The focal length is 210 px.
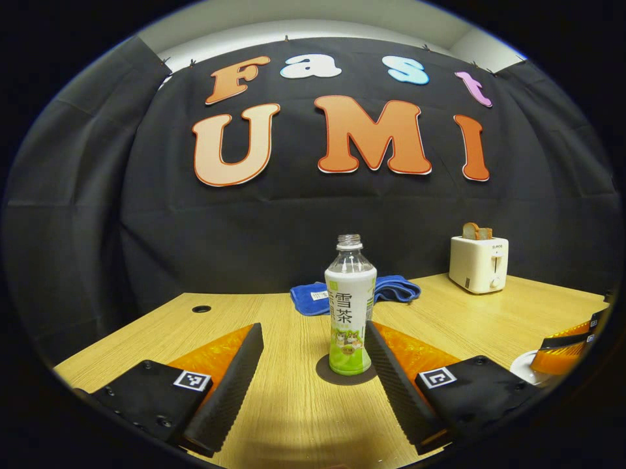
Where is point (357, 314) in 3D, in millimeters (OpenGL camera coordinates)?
(49, -99, -208)

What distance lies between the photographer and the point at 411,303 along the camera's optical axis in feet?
1.461

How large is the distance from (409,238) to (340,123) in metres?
0.443

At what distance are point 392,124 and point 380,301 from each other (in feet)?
1.942

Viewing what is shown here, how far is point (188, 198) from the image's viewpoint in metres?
0.555

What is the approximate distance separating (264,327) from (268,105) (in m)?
0.729

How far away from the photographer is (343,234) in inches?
22.59

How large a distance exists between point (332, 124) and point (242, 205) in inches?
14.89

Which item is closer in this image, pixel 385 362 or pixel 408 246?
pixel 385 362

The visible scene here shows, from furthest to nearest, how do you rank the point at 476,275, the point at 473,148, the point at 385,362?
the point at 473,148
the point at 476,275
the point at 385,362

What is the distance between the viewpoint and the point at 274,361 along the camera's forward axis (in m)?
0.265

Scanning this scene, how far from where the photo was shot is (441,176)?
0.553 metres

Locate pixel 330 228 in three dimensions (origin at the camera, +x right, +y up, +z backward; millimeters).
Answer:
(49, 17, -571)

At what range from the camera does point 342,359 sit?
0.216 metres

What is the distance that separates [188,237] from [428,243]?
29.37 inches

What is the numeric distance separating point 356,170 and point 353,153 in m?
0.060

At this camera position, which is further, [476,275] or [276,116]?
[276,116]

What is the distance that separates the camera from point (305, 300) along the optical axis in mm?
517

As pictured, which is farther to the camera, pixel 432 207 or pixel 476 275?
pixel 432 207

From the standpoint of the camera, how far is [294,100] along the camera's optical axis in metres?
0.554

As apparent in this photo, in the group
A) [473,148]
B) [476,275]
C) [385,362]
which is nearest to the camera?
[385,362]

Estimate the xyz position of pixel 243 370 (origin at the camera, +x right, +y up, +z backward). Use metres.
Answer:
(-0.039, -0.088, -0.090)

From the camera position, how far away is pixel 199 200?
1.826ft
